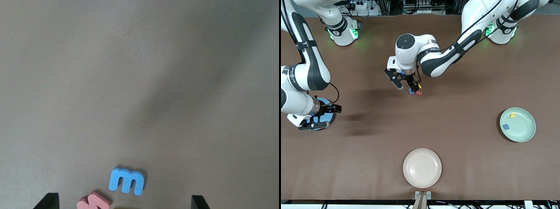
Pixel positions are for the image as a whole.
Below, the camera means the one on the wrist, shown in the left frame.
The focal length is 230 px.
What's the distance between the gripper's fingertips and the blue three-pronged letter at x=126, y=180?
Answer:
Estimated at 7.6 centimeters.
